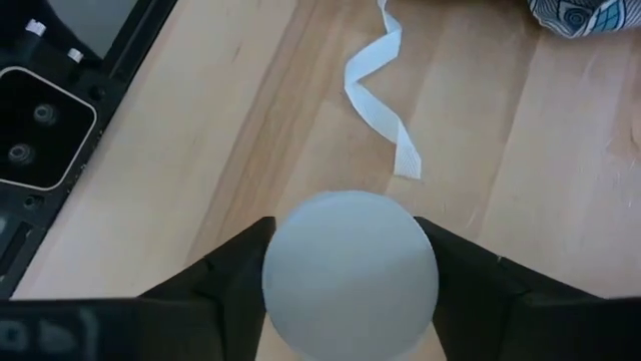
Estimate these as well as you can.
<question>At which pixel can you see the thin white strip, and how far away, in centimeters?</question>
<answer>(372, 106), 16 cm</answer>
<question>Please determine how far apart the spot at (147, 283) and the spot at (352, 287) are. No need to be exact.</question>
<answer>11 cm</answer>
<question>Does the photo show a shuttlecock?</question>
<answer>nope</answer>
